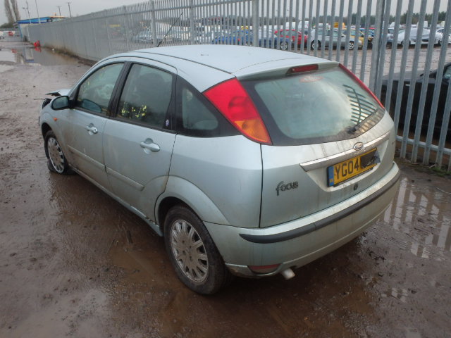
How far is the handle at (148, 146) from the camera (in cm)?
233.4
